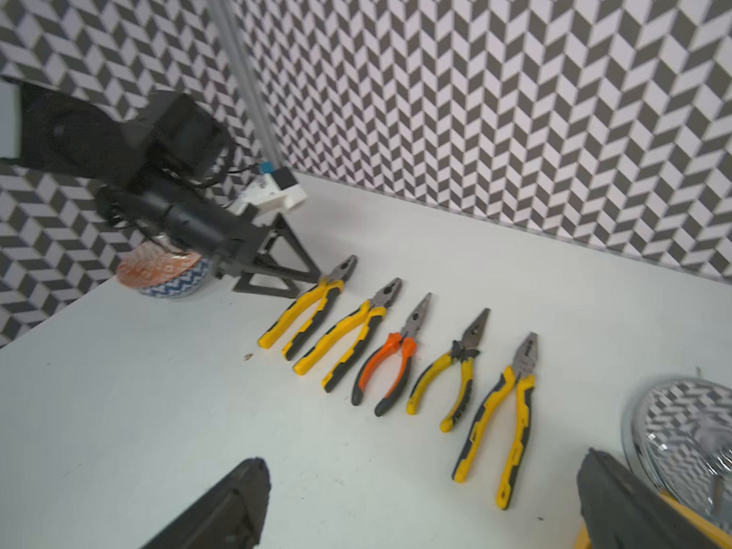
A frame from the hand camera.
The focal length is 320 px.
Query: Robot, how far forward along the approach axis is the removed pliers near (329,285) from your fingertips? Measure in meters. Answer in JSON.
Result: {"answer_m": 0.338}
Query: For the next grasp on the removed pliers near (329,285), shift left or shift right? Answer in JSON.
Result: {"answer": "left"}
